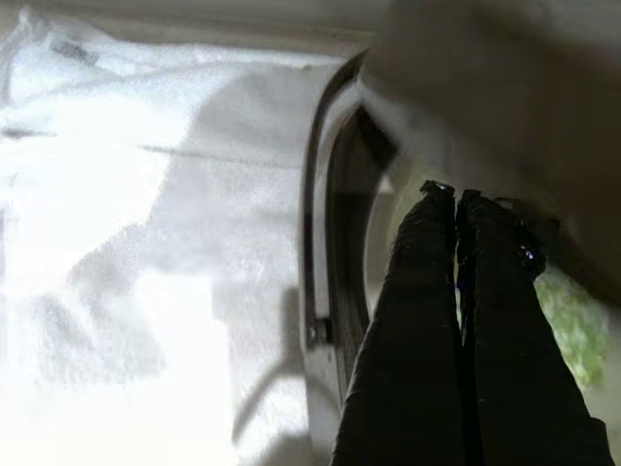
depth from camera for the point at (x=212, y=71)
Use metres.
roughly 0.479m
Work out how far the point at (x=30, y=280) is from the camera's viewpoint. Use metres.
roughly 0.419m
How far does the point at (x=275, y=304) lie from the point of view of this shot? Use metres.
roughly 0.440m
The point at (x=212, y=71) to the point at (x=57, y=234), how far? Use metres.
roughly 0.168m
